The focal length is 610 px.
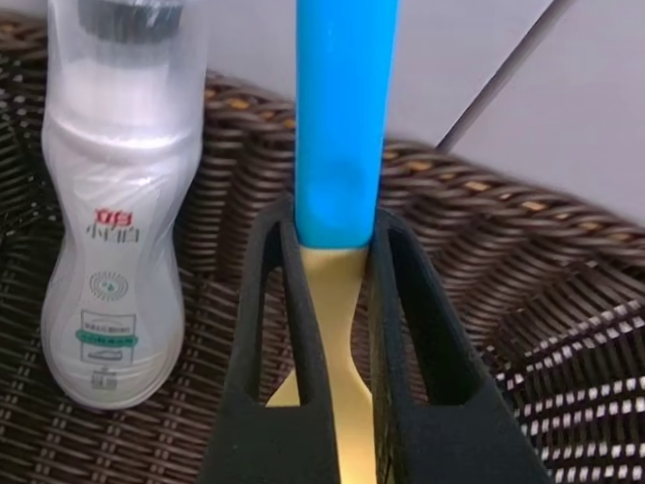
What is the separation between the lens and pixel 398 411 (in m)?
0.083

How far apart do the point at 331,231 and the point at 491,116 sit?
3.73 inches

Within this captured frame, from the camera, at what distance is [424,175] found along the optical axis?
0.202 metres

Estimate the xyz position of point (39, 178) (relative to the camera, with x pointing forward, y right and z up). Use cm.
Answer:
(23.8, -11.5, 2.6)

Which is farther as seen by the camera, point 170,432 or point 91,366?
point 170,432

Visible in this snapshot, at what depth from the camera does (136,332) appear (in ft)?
0.655

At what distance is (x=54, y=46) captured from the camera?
144 mm

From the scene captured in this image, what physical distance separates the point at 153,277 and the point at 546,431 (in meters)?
0.174

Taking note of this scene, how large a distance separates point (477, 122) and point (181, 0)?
10.0cm

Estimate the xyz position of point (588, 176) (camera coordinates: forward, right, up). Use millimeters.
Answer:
(207, 88, 22)

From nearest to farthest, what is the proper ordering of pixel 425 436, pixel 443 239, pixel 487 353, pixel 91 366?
1. pixel 425 436
2. pixel 91 366
3. pixel 443 239
4. pixel 487 353

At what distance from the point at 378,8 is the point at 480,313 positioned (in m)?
0.194

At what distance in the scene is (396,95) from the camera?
0.192 meters

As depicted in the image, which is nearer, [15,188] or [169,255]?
[169,255]

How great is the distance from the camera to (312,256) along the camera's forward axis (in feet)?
0.409

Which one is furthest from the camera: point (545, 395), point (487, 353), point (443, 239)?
point (487, 353)

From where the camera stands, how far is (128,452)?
0.773ft

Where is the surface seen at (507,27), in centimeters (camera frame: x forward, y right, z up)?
(16.1, 4.8, 5.6)

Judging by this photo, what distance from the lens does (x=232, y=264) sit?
26.3 centimetres

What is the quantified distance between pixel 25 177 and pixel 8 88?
0.148 feet

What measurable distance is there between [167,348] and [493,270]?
125 mm

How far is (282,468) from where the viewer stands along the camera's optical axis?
7.6cm
